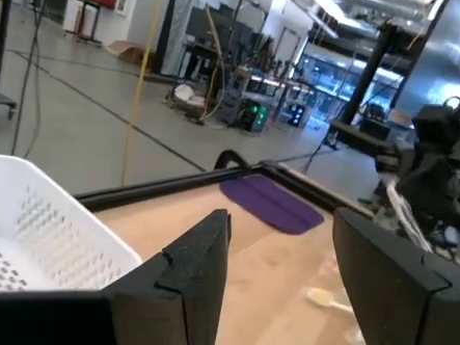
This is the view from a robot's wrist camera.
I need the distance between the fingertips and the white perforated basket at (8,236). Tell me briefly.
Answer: approx 32.5 cm
